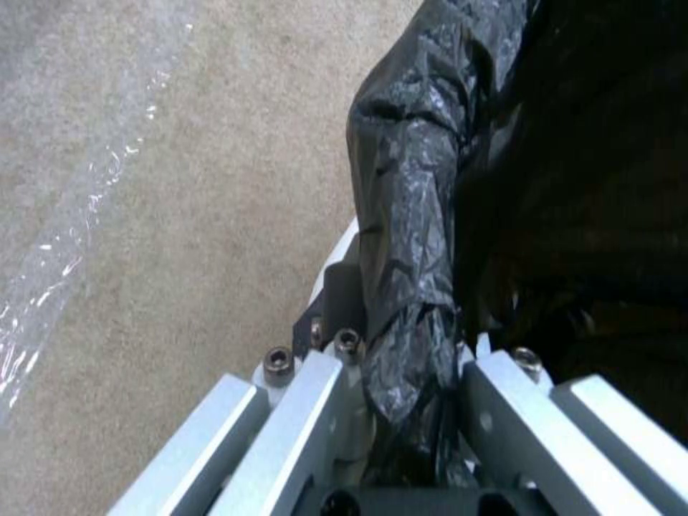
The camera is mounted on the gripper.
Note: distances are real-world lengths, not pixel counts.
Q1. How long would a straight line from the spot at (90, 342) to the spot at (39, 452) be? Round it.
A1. approx 7 cm

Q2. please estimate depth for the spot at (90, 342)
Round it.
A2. Roughly 32 cm.

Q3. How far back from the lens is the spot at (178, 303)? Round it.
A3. Looks like 35 cm.

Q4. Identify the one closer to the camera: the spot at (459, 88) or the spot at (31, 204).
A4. The spot at (459, 88) is closer to the camera.

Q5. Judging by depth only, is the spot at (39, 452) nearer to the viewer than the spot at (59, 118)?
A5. yep

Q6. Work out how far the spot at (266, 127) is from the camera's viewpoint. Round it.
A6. Approximately 45 cm.

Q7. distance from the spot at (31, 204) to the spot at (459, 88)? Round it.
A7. The distance is about 41 cm.

